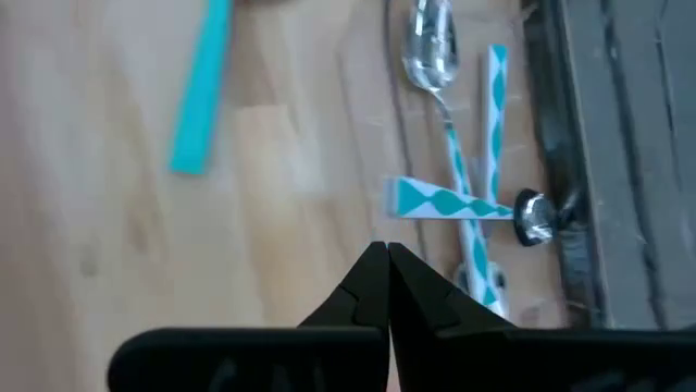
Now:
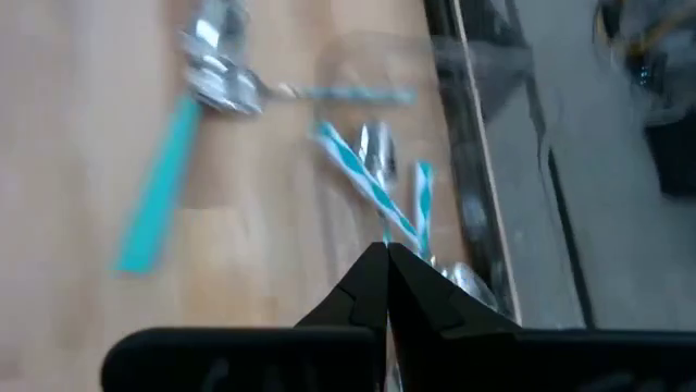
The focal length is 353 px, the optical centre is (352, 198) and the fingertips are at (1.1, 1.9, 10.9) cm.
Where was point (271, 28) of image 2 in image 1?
out of view
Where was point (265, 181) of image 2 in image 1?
[315, 71]
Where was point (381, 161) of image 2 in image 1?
[440, 41]
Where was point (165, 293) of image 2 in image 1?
[222, 199]
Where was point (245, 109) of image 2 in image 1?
out of view
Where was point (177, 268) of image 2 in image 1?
[231, 172]
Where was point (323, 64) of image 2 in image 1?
out of view
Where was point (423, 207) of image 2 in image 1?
[496, 97]
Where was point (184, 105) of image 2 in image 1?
out of view
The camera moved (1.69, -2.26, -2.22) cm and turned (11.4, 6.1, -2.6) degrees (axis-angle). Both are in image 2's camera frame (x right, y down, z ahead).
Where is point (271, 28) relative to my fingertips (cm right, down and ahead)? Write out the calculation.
In image 1: out of view, so can't triangulate
Estimated depth ≈ 26.7 cm
Right of the camera = (x − centre x) × depth / focal length = (271 − 352) × 26.7 / 353 = -6.1 cm
Down from the camera = (y − centre y) × depth / focal length = (28 − 198) × 26.7 / 353 = -12.9 cm
From the fingertips = (right, down, depth) − fingertips = (-6.1, -12.9, 26.7) − (1.1, 1.9, 10.9) = (-7.2, -14.8, 15.8) cm
Would closing now pinch that exact spot? no
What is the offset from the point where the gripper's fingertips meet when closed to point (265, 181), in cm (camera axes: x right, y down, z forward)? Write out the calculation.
In image 1: (315, 71)
Lens distortion: small
With the camera's turn undone = (315, 71) rotated by (-11.4, -6.1, 2.6) degrees = (283, 142)
Parallax in y = 142 − 181 = -39 px
Pixels from centre = 142 − 198 = -56 px
Depth = (focal length × move down − pixels from centre × move ahead) / parallax = (353 × (-2.26) − (-56) × (-2.22)) / (-39) = (-797.78 − 124.32) / (-39) = -922.1 / (-39) = 23.6 cm
Right of the camera = (x − centre x) × depth / focal length = (265 − 352) × 23.6 / 353 = -5.8 cm
Down from the camera = (y − centre y) × depth / focal length = (181 − 198) × 23.6 / 353 = -1.1 cm
From the fingertips = (right, down, depth) − fingertips = (-5.8, -1.1, 23.6) − (1.1, 1.9, 10.9) = (-6.9, -3.0, 12.7) cm
Would closing now pinch that exact spot? no
